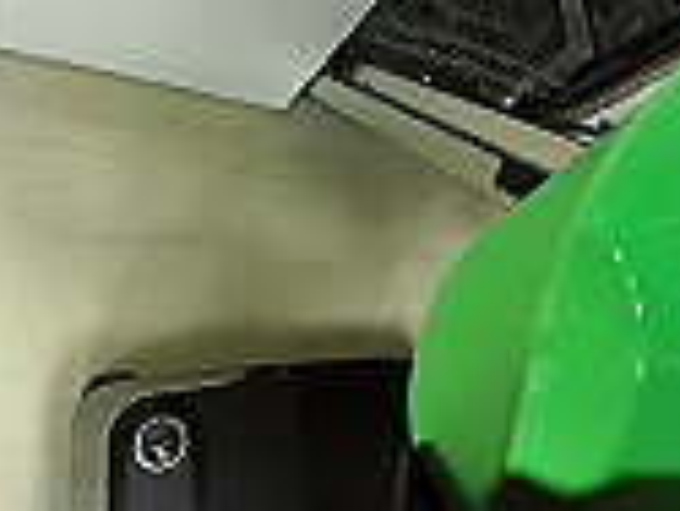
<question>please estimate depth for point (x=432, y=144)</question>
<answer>Roughly 0.580 m.</answer>
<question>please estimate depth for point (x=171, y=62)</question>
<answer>Roughly 0.791 m.</answer>
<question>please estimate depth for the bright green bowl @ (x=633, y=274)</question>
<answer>Roughly 0.176 m.</answer>
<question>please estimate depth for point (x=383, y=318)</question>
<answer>Roughly 1.079 m.</answer>
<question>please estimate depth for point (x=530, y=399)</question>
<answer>Roughly 0.167 m.</answer>
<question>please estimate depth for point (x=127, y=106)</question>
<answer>Roughly 0.901 m.</answer>
